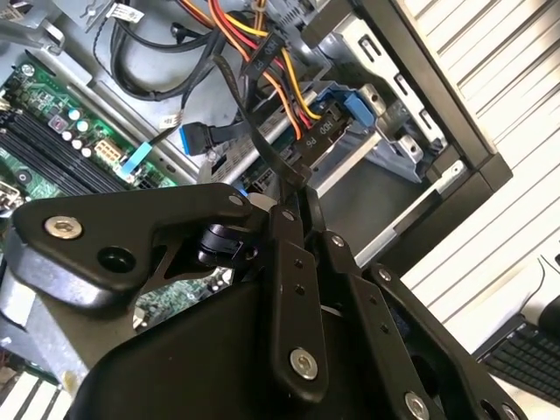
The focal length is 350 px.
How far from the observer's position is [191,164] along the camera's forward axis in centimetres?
32.6

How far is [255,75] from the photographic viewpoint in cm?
17.0

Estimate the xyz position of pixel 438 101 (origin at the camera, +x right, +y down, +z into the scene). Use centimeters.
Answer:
(7.8, -5.3, 16.8)

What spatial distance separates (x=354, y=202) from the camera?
268mm

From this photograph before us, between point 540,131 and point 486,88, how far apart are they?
3.64 inches

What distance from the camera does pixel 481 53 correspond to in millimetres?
346

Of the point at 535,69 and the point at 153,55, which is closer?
the point at 153,55

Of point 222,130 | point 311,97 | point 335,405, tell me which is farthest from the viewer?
point 222,130

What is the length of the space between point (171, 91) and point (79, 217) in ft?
0.764

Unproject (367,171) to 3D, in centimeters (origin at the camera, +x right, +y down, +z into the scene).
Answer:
(7.5, -3.2, 29.2)

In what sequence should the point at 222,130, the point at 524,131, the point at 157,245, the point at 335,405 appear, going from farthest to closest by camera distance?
the point at 524,131 > the point at 222,130 > the point at 157,245 > the point at 335,405

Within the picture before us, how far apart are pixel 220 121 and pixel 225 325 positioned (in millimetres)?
272

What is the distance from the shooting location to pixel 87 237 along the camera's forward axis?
7.0 centimetres

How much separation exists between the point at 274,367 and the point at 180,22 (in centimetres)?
30.3

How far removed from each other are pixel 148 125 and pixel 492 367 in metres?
0.707

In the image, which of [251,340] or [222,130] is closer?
[251,340]

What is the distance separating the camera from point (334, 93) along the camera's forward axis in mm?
182

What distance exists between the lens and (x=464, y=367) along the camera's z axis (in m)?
0.090

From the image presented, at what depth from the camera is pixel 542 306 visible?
63.0cm

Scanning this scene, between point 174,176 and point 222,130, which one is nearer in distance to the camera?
point 222,130

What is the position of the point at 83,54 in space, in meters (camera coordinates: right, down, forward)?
(-0.161, -0.127, 0.280)

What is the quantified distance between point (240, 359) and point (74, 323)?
0.032m

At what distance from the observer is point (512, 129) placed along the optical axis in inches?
15.00
